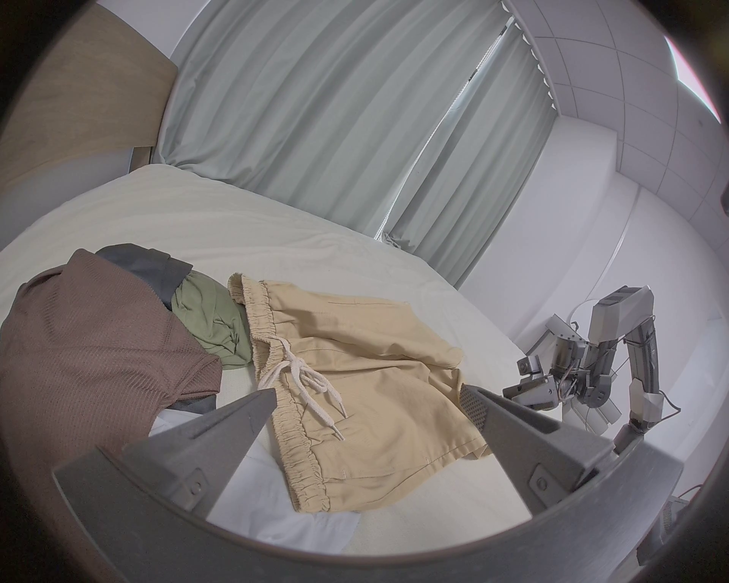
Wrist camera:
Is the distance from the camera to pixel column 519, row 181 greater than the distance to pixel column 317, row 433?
Yes
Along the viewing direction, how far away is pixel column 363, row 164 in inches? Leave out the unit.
41.1
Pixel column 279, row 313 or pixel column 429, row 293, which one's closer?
pixel column 279, row 313
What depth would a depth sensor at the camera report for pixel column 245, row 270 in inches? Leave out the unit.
13.4
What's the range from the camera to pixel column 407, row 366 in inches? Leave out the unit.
12.4
